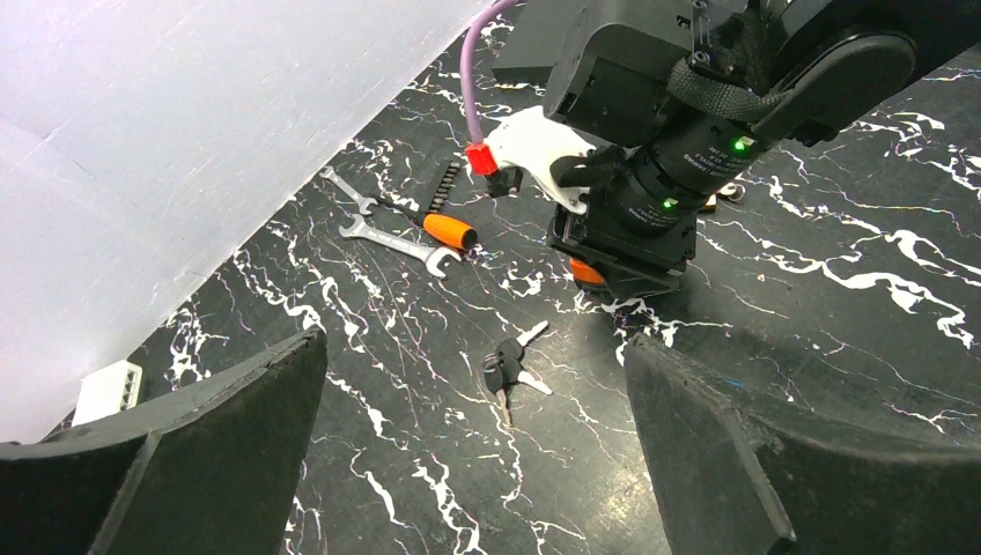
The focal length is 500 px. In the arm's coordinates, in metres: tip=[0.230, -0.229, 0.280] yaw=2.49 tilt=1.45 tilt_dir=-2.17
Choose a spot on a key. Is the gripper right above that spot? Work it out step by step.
Key: pixel (509, 372)
Where the gripper would land: (607, 490)
Error right in the picture ≈ -0.071 m
Error up in the picture ≈ 0.099 m
Picture right, in the arm's axes = (cos(yaw), sin(yaw)) = (cos(2.49), sin(2.49)) = (-0.795, 0.606)
Picture up, in the arm's axes = (-sin(yaw), cos(yaw)) = (-0.606, -0.795)
Move = error right × picture right + error up × picture up = -0.071 × (-0.795, 0.606) + 0.099 × (-0.606, -0.795) = (-0.004, -0.122) m
New position = tip + move = (0.230, -0.229) + (-0.004, -0.122) = (0.226, -0.351) m
Length of the move = √((-0.004)² + (-0.122)²) = 0.122 m
Lined up (within 0.02 m)? 0.122 ≥ 0.02, so no
